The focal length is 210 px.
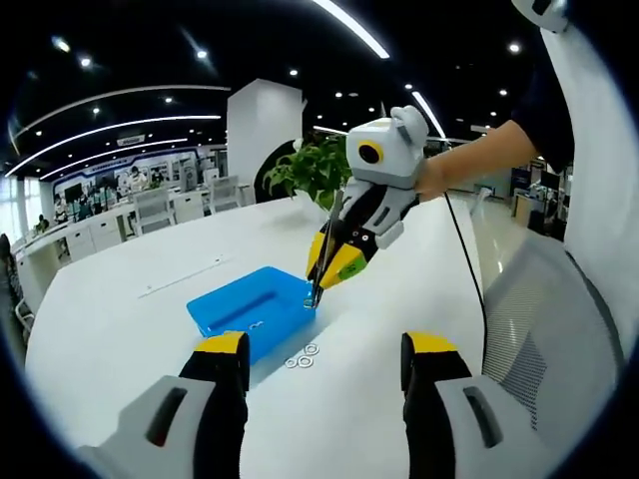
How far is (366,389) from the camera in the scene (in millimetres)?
189

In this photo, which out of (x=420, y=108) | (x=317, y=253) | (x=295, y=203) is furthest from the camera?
(x=420, y=108)

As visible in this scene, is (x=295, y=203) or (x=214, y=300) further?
(x=295, y=203)

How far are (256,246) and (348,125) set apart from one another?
517.5 cm

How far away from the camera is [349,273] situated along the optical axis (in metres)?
0.20

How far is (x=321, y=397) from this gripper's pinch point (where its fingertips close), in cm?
13.0

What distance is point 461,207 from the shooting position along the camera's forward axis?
1.24 metres

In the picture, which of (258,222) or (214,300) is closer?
(214,300)

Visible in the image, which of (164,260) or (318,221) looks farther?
(318,221)

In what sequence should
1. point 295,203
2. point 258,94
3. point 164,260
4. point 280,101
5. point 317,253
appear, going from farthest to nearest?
point 280,101, point 258,94, point 295,203, point 164,260, point 317,253

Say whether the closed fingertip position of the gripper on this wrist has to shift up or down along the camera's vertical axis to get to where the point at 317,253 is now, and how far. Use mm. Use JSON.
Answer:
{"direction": "up", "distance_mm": 45}

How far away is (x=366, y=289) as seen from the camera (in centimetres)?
38.5

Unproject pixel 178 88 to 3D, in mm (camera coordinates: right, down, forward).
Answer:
(-2631, -2746, 2347)

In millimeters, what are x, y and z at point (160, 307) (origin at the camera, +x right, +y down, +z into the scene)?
(-315, 130, 300)

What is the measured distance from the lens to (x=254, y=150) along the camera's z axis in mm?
2988

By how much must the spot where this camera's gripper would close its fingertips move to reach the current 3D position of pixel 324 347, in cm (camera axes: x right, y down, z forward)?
(-0.2, 8.5, 13.9)

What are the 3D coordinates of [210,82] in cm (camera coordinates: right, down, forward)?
(-201.8, -280.3, 253.7)

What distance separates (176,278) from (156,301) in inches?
3.69

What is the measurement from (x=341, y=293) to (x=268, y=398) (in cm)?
23.3

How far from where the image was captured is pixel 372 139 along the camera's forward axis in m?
0.18

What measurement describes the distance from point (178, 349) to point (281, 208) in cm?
96.4

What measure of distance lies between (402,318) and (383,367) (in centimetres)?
10.4

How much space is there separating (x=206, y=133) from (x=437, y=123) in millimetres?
6104

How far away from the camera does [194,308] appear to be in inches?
9.99

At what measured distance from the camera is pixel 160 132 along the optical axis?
11.863ft

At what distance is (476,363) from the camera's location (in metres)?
0.19

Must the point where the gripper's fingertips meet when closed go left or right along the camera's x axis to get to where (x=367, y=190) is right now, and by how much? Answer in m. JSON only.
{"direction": "right", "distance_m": 0.046}
